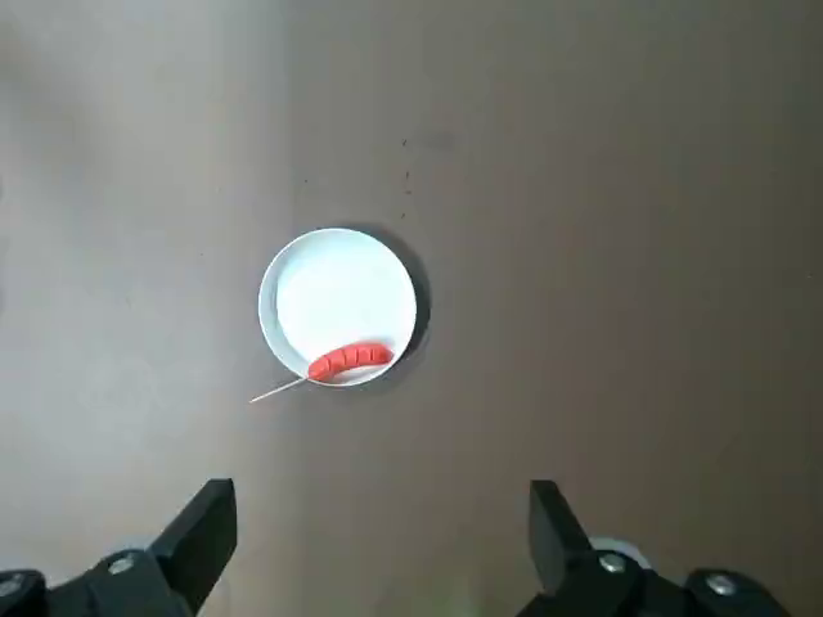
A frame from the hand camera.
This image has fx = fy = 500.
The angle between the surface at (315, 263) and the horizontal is 5°.
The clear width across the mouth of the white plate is 17.4cm.
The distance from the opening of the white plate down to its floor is 1.3cm.
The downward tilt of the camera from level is 83°.
